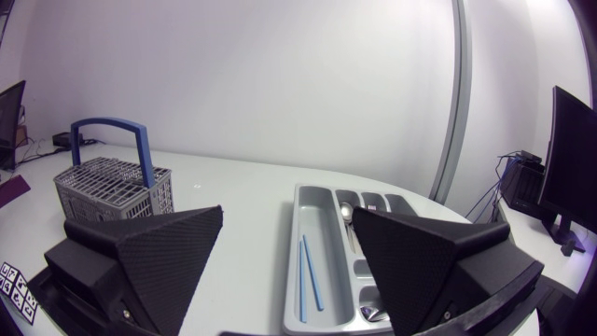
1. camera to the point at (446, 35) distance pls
65.1 centimeters
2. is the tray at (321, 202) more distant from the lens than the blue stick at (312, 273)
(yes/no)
yes
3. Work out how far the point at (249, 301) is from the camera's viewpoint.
23.4 centimeters
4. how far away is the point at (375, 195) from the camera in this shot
49.0 centimeters
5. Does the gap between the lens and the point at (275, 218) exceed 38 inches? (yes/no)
no
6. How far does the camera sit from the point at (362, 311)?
21.1 centimeters
